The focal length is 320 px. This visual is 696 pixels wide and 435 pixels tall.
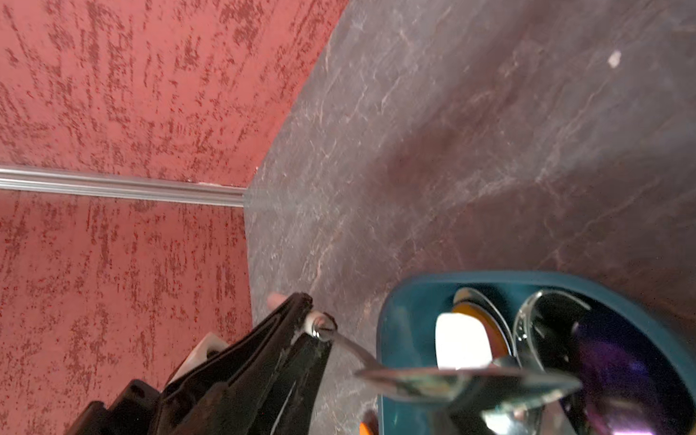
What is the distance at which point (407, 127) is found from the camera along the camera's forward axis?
31.5 cm

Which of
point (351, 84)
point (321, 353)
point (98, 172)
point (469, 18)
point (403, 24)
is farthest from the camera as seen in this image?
point (98, 172)

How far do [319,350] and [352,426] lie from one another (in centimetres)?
27.7

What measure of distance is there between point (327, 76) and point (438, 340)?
1.153 feet

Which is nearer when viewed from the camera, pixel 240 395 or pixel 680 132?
pixel 240 395

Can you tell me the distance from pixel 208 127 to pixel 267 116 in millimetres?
113

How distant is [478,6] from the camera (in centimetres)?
25.8

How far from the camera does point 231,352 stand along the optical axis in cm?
14.6

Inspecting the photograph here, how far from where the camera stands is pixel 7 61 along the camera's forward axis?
15.88 inches

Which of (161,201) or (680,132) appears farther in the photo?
(161,201)

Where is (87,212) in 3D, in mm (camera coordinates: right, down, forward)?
(-532, -9, 622)

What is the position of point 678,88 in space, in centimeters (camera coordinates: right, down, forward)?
(15.8, -5.8, 16.5)

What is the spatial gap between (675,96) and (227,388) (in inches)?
9.27

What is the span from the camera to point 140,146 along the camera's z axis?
59.4cm

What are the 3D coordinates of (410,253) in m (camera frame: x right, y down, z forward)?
(0.057, 0.031, 0.303)

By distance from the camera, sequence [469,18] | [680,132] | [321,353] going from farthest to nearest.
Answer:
[469,18], [680,132], [321,353]

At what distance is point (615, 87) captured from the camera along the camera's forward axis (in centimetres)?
18.5

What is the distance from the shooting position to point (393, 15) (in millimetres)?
339

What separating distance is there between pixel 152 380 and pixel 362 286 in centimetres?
49.0

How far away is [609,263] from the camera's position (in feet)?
0.599

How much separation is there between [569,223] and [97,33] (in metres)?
0.547

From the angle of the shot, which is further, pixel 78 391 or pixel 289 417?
pixel 78 391

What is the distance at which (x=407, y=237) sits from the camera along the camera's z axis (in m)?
0.307
